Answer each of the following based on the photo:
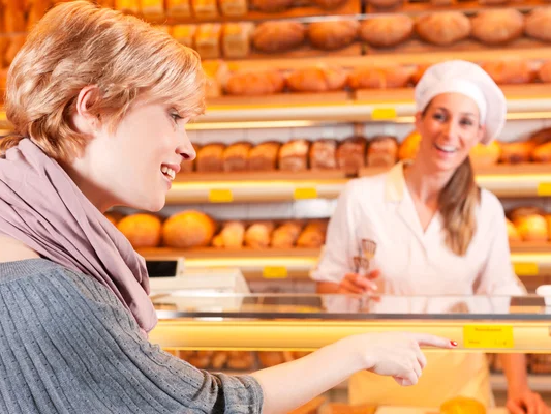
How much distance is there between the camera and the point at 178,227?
3992 millimetres

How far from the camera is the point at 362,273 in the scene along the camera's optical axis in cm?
216

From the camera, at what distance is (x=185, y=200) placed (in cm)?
392

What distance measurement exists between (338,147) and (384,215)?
5.12 feet

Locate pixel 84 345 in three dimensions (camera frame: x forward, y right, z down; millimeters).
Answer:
(885, -251, 181)

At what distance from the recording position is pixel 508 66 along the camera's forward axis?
3.70m

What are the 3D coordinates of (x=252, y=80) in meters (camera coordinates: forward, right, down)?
(3.88, -0.13, -0.73)

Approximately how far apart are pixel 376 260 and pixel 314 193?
140 centimetres

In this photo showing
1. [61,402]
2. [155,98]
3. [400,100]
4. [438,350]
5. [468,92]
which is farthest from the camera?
[400,100]

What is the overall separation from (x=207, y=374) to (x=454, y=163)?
1602 millimetres

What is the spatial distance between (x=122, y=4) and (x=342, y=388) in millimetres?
3430

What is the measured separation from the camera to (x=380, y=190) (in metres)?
2.52

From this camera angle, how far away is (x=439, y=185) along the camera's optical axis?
8.07 feet

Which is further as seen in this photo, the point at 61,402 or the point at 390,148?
the point at 390,148

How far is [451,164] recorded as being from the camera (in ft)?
7.83

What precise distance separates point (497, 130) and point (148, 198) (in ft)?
5.61

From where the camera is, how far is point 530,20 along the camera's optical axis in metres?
3.81

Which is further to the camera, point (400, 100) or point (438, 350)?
point (400, 100)

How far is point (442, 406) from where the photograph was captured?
1569 millimetres

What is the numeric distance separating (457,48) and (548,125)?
2.53 feet

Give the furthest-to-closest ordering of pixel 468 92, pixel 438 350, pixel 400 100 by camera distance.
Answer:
pixel 400 100
pixel 468 92
pixel 438 350

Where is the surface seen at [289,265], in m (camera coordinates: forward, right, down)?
(3.83, 0.08, 0.33)

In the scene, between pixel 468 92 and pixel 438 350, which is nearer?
pixel 438 350
